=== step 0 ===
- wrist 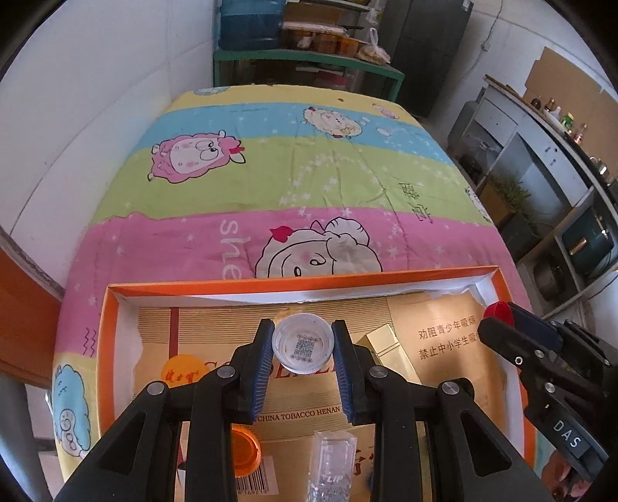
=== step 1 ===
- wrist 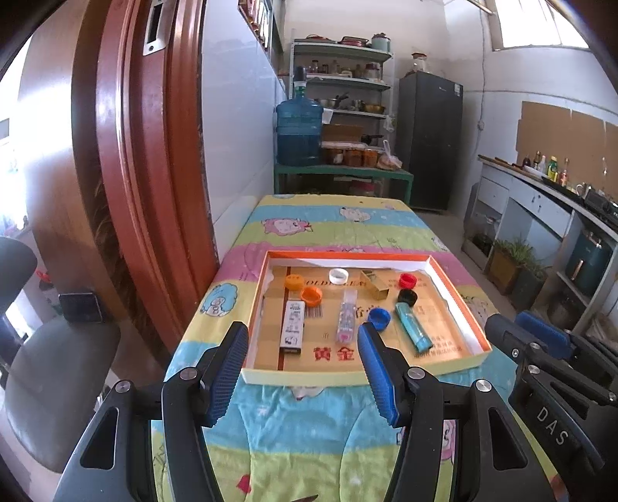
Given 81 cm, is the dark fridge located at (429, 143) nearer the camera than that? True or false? false
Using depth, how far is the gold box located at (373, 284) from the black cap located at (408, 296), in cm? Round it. 6
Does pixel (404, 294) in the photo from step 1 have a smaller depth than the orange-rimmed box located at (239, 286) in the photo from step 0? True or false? false
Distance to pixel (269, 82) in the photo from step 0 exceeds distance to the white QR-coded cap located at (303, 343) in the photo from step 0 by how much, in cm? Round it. 119
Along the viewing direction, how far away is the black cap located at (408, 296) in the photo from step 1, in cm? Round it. 33
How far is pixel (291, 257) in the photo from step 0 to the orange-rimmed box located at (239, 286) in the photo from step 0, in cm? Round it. 6
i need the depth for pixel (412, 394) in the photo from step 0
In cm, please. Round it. 7
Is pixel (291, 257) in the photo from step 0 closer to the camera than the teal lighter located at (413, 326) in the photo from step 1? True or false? true
